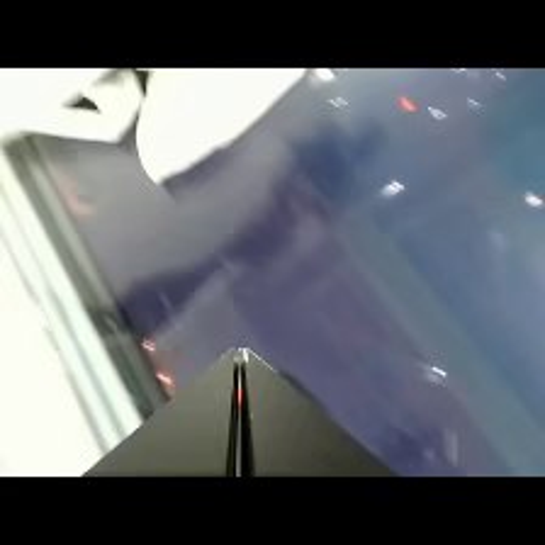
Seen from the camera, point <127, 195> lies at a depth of 51.8 cm.
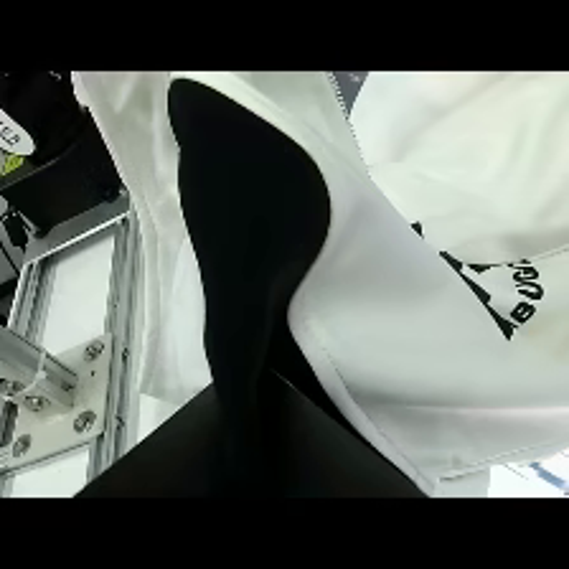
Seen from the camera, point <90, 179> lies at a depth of 67.4 cm.
